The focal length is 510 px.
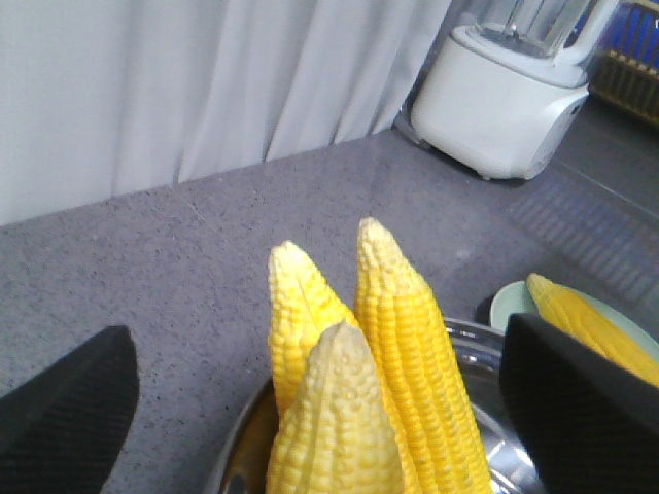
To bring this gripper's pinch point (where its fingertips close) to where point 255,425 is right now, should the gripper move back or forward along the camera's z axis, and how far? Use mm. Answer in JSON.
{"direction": "forward", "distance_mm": 85}

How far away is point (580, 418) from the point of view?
9.1cm

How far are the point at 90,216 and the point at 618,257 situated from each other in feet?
2.218

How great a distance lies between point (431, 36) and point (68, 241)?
1.749ft

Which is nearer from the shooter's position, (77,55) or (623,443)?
(623,443)

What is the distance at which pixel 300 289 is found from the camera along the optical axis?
0.660 ft

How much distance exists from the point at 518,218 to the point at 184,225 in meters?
0.476

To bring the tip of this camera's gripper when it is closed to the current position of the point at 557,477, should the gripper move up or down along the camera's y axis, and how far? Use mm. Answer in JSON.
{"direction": "down", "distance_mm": 18}

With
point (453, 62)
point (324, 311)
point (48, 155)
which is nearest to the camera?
point (324, 311)

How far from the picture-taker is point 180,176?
559 millimetres

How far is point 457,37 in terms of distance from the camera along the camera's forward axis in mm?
722

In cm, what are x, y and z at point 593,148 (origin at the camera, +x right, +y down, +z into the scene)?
(56.7, -16.1, 105.9)

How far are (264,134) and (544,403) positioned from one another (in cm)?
55.1

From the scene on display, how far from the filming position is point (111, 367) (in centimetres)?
10.6

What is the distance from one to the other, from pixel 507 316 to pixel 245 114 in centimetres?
35.7

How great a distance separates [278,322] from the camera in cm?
20.3

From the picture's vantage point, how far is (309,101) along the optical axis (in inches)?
25.62

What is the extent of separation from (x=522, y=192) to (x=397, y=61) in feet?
0.944

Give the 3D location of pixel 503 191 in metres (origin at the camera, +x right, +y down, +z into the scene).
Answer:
(0.287, -0.054, 0.794)

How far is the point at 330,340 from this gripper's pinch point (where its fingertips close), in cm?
4.0

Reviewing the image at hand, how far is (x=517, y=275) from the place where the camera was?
0.613m

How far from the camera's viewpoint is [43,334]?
0.372 meters

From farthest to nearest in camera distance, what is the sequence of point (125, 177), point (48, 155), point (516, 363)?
point (125, 177) > point (48, 155) > point (516, 363)

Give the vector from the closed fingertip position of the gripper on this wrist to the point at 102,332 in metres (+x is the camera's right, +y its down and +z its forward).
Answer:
(-0.045, -0.008, -0.012)

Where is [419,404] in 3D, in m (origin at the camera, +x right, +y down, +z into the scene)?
(0.046, 0.081, 0.233)

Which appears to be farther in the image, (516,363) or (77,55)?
(77,55)

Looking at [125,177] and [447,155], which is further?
[447,155]
